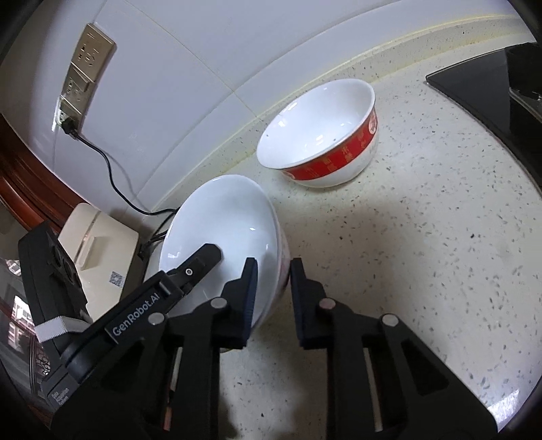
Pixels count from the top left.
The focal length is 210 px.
The speckled countertop at pixel x=423, y=254 — depth (meters)? Leave out the unit. 0.094
The spot at x=303, y=275 — depth (meters)? Leave out the unit. 0.097
The spot at x=253, y=170 — depth (meters)? Leave out the unit. 0.280
The spot at x=314, y=387 — depth (meters)? Leave out the unit. 0.089
